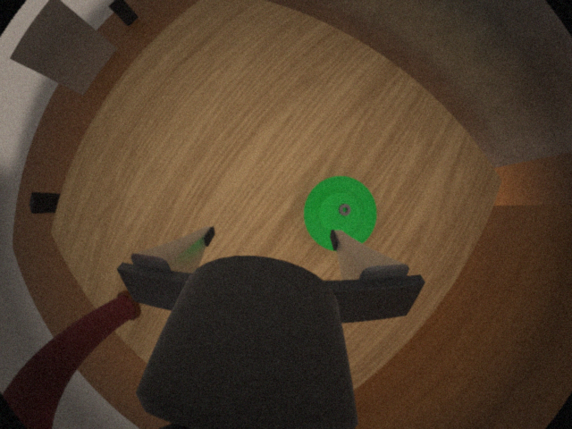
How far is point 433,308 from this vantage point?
0.413 m

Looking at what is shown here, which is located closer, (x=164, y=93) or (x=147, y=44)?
(x=164, y=93)

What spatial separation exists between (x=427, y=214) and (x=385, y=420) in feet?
1.968

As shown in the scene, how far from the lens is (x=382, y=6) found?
1.002ft

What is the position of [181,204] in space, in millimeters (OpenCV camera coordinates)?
(-236, -23, 435)

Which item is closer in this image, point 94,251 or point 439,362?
point 439,362

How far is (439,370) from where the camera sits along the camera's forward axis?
13.71 inches

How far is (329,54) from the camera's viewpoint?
412 millimetres

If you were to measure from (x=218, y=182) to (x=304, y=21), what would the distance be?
519 millimetres

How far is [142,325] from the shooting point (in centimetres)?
45.0

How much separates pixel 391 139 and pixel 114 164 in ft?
2.387

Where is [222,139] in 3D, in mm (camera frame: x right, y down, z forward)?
(-141, -165, 428)

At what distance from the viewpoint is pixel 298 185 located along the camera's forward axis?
42.3 centimetres

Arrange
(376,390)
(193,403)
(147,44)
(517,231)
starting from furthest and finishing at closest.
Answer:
(147,44), (376,390), (517,231), (193,403)

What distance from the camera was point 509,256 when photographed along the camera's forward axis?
35.1 cm

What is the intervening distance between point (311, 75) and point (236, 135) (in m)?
0.229

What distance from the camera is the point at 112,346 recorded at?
4.754ft
